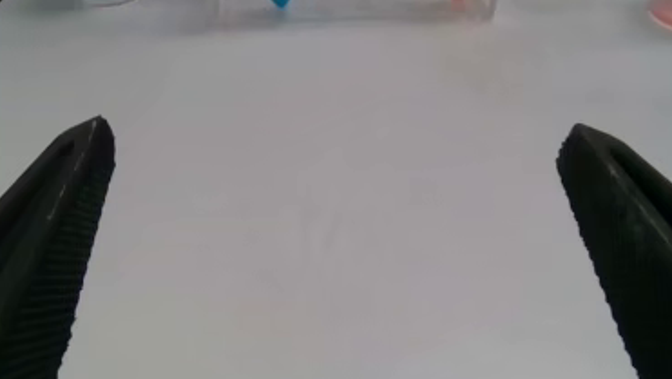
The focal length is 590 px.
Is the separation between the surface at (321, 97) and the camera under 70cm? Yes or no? Yes.
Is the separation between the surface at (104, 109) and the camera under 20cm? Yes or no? No.
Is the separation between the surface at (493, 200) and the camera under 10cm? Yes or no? No.
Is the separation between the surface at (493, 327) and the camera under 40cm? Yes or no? Yes.
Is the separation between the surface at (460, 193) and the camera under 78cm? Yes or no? Yes.
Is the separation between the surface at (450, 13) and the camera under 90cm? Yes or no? Yes.
